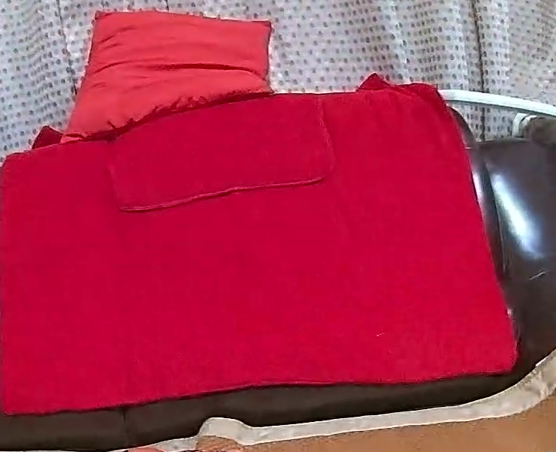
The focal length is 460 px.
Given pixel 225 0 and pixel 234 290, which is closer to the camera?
pixel 234 290

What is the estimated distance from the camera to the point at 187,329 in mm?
708

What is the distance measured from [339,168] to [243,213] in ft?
0.629

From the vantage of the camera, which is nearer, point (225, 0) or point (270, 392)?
point (270, 392)

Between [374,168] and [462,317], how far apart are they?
29.8cm

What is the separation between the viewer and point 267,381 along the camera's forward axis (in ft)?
2.216

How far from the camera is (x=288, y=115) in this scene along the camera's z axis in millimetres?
861

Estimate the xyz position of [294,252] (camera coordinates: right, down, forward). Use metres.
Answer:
(0.027, 0.043, 0.757)

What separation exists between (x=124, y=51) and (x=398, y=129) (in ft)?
1.994

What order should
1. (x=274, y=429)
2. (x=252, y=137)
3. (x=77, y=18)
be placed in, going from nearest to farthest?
1. (x=274, y=429)
2. (x=252, y=137)
3. (x=77, y=18)

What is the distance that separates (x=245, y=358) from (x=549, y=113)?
88.6cm

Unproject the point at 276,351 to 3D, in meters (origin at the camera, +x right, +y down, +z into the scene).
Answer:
(-0.001, 0.191, 0.693)

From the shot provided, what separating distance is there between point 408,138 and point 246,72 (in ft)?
1.235

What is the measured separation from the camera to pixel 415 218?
793mm

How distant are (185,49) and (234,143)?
32.9 cm

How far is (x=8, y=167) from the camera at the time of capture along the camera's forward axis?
32.87 inches

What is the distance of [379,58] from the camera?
3.597 feet

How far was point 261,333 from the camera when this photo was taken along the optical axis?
704 millimetres

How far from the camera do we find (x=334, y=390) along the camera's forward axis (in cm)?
67.4

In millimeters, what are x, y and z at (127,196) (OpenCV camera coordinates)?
(-264, -61, 802)

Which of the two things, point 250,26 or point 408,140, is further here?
point 250,26

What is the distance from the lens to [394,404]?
66.9 centimetres

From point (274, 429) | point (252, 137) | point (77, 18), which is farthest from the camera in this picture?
point (77, 18)
